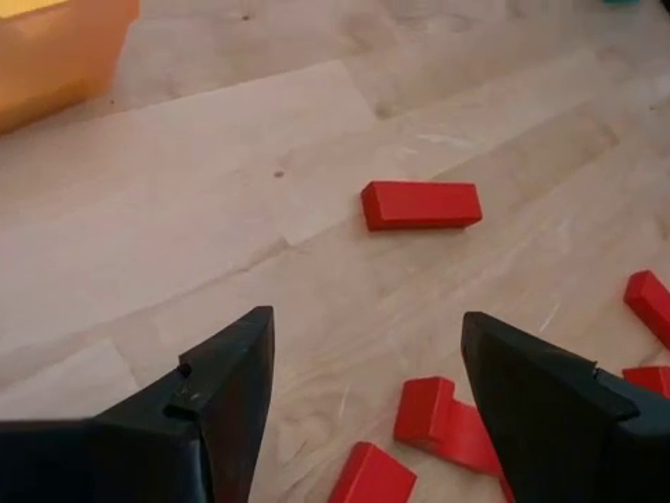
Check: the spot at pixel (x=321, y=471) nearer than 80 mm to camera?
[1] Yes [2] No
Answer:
[2]
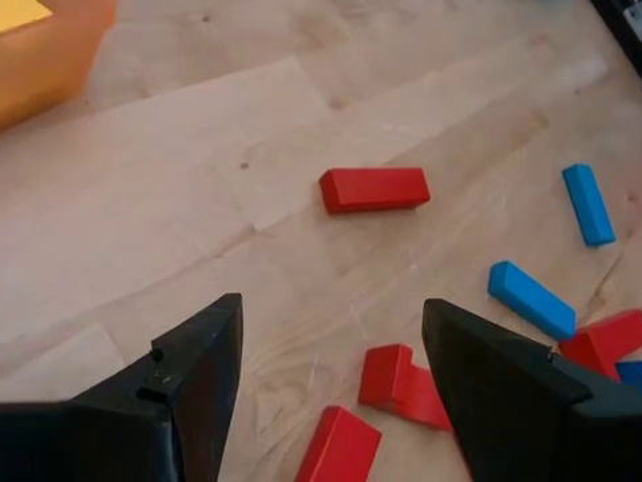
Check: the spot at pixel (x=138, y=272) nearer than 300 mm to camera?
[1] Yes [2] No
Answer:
[1]
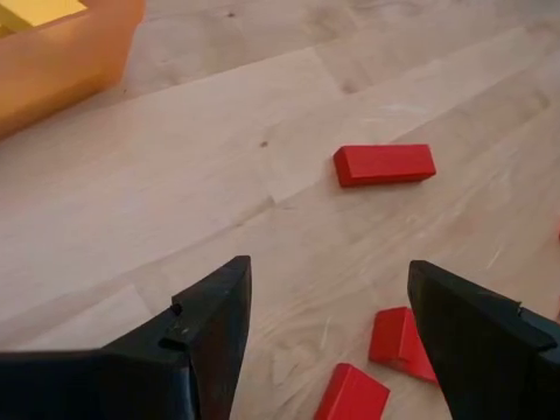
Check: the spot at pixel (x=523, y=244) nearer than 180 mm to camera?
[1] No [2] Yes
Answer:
[1]
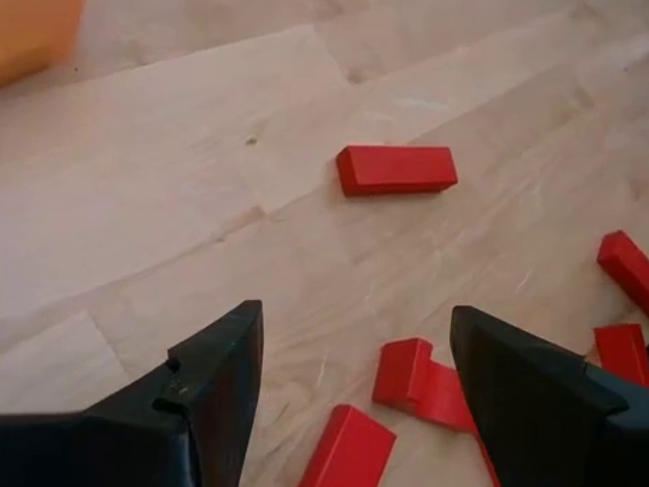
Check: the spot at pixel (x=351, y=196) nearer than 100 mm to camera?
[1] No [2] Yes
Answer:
[1]
